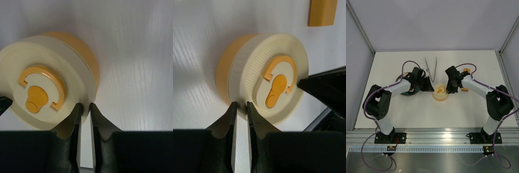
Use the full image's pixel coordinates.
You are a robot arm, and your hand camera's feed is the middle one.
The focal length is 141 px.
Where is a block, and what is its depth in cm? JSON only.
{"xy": [323, 12], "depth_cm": 24.6}
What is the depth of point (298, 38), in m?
0.27
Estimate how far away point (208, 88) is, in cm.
18.6
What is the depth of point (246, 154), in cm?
27.5
